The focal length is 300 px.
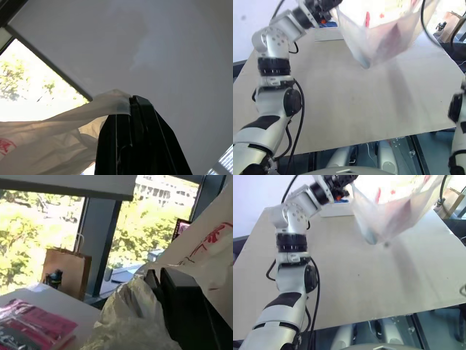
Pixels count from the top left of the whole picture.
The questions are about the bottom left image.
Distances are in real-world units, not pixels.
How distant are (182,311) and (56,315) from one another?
0.587m

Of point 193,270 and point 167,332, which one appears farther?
point 193,270

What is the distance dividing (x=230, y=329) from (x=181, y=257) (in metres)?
0.074

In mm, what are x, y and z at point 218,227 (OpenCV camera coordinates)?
(52, -18, 149)

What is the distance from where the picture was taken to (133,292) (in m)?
0.082

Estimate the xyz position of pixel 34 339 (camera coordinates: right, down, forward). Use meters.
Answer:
(-0.145, 0.136, 0.534)

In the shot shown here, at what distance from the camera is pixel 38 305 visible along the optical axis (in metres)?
0.659

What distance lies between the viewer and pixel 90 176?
0.999 m

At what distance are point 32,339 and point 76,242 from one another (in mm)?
935

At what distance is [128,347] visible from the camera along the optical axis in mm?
66

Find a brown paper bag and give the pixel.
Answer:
(66,274)

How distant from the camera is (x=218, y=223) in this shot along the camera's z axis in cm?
15.1

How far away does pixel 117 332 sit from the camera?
0.069 metres

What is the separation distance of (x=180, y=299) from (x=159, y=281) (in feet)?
0.047

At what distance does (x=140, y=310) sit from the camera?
7.6cm

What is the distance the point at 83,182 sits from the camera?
981 millimetres
